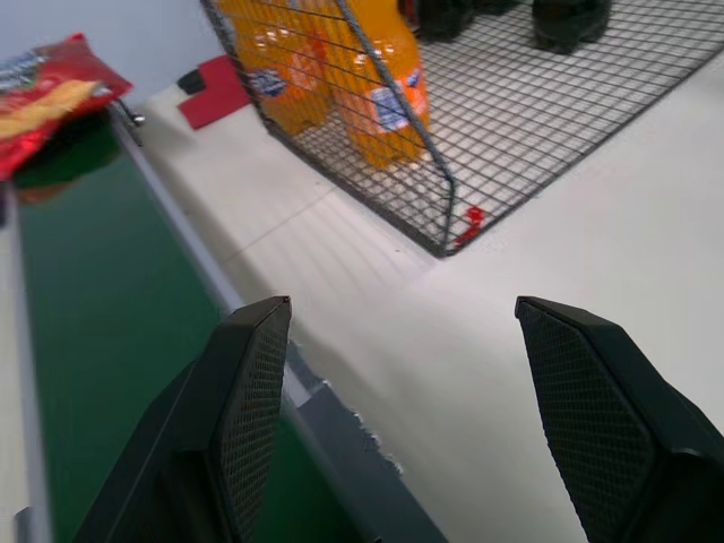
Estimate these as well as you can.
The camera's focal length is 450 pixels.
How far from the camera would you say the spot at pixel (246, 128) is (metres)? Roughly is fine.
0.43 m.
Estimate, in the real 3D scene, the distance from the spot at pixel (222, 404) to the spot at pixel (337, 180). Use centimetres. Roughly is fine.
28 cm.
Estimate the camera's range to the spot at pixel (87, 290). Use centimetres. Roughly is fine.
20 cm.
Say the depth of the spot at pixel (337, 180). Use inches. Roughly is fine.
13 in.
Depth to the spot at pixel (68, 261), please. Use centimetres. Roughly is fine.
22 cm.
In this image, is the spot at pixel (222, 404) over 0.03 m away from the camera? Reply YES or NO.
YES.
